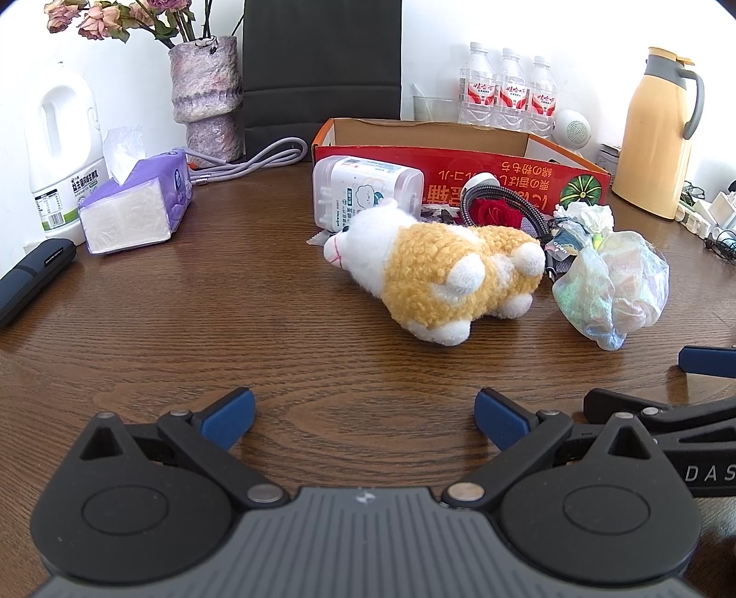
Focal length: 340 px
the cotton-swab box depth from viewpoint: 24.1 centimetres.
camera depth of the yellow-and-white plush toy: 15.4 centimetres.
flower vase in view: True.
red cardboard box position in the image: (460, 151)
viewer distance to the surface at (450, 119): 52.8 centimetres.
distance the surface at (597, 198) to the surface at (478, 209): 17.6 centimetres.
